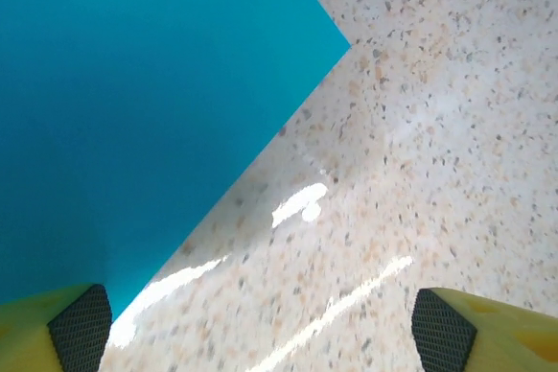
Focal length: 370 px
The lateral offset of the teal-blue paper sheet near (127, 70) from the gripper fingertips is 3 cm left.
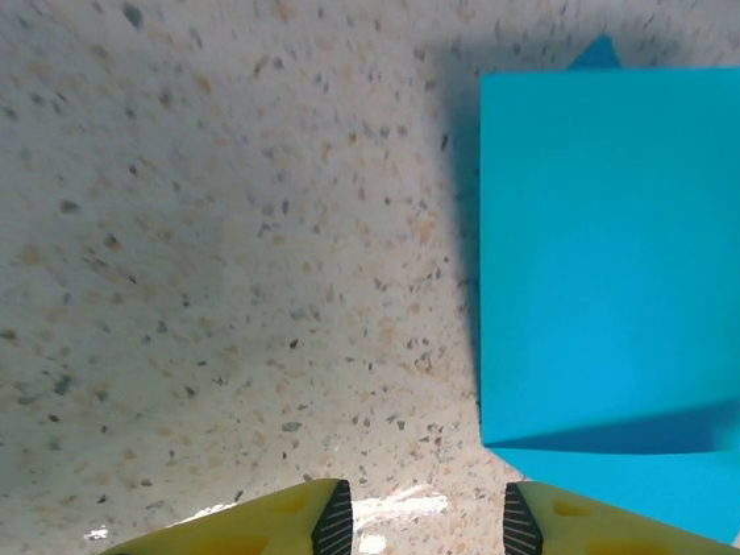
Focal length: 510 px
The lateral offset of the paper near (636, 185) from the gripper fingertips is 6 cm right.
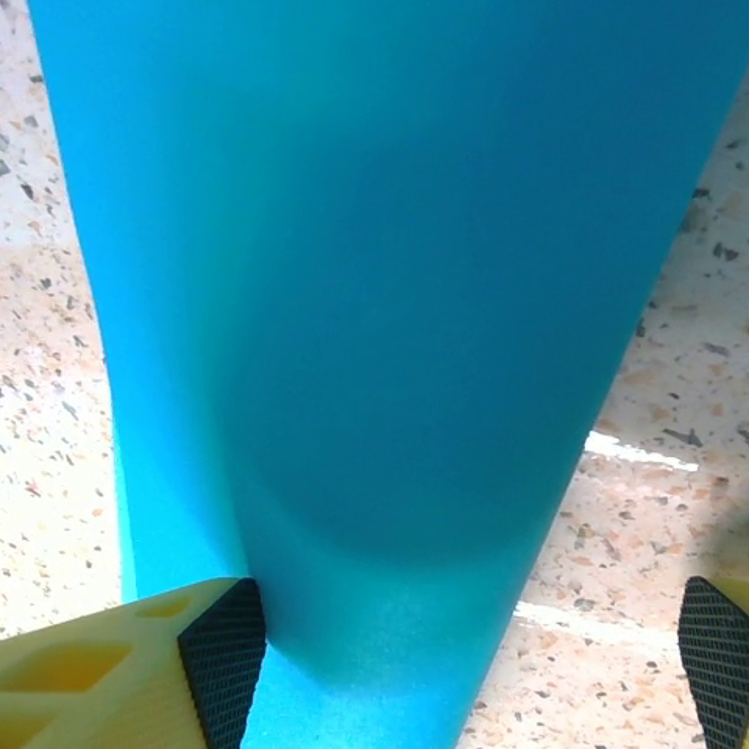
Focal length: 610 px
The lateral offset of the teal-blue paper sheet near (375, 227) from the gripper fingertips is 1 cm left.
